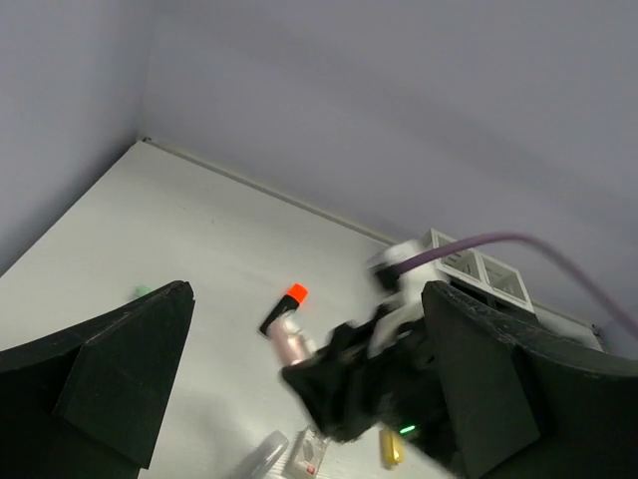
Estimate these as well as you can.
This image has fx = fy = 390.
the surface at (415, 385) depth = 10.4 inches.
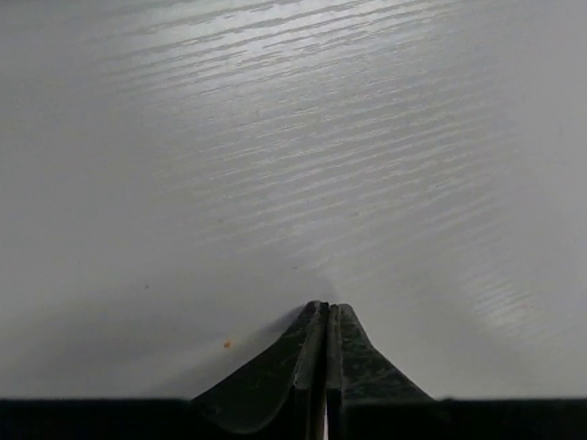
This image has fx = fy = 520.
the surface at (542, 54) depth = 6.1 inches.
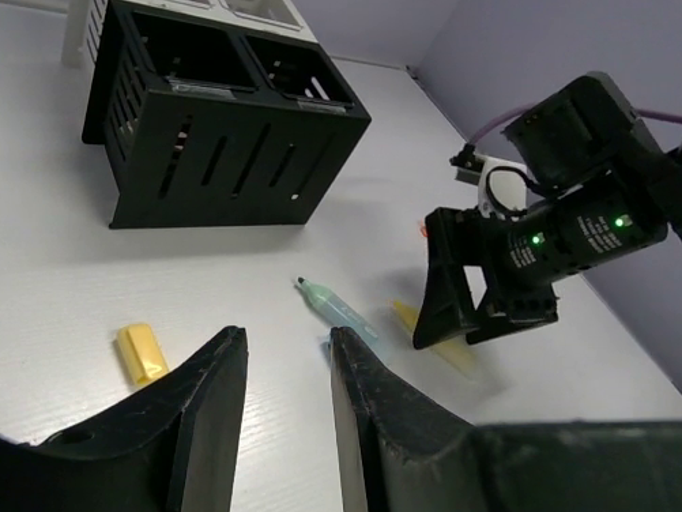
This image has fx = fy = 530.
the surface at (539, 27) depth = 32.2 inches.
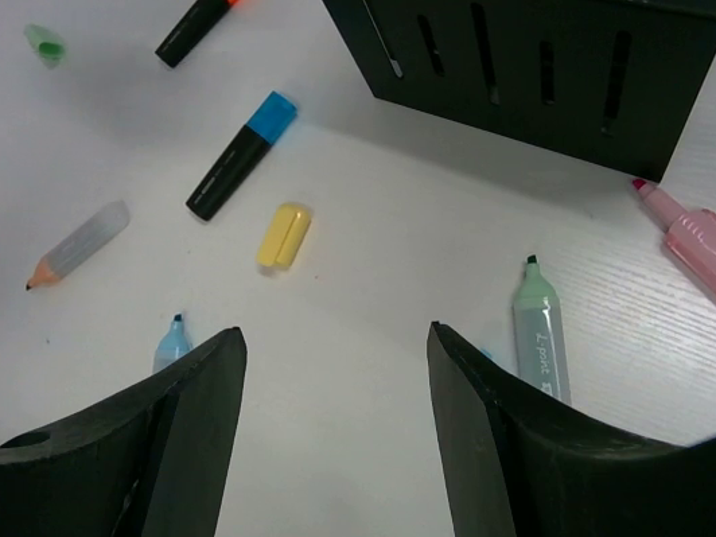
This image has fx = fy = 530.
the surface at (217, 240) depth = 14.9 inches.
